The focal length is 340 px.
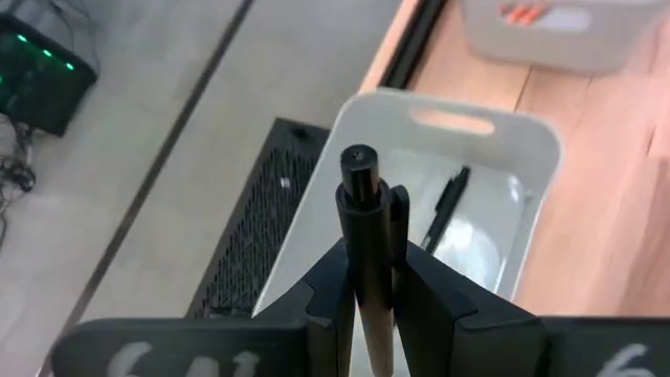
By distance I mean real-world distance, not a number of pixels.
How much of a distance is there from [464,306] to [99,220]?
2.07 meters

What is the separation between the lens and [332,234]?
0.28m

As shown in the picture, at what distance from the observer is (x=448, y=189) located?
274mm

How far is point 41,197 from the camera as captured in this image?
6.443 feet

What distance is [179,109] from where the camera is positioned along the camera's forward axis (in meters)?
1.74

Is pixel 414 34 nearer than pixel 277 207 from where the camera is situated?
Yes

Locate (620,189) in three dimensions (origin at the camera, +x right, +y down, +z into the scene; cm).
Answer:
(19.9, -0.2, 23.7)

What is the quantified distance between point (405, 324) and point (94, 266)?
6.545ft

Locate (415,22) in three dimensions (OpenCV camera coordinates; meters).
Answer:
(0.074, -0.163, 0.323)

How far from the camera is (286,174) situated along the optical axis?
668mm

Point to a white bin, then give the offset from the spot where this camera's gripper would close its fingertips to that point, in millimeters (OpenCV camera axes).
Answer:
[523,157], offset (117, -43, 121)

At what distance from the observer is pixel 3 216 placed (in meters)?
2.05

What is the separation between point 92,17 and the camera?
7.736 feet

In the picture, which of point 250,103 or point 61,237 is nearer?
point 250,103

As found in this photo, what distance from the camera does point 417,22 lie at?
323mm

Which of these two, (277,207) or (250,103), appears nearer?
(277,207)

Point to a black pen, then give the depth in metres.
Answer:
[363, 241], 0.075 metres

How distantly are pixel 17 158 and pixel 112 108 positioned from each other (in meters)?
0.75

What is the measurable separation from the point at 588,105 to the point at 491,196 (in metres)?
0.10
